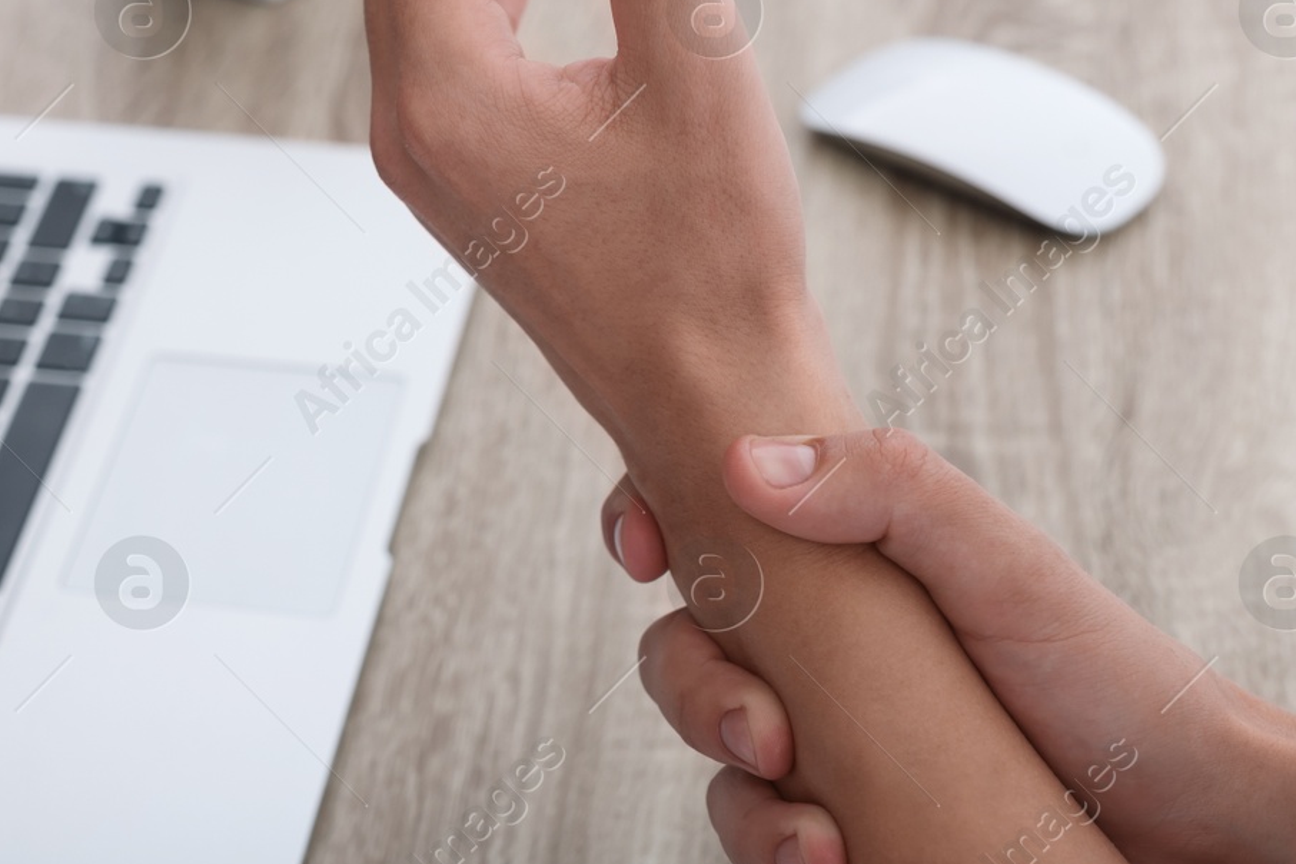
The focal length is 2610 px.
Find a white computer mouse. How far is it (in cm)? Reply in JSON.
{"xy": [996, 130], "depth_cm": 87.3}
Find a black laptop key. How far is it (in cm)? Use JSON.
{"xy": [12, 488], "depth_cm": 80.2}
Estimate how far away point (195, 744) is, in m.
0.74
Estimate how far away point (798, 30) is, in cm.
94.0
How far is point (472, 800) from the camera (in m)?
0.74
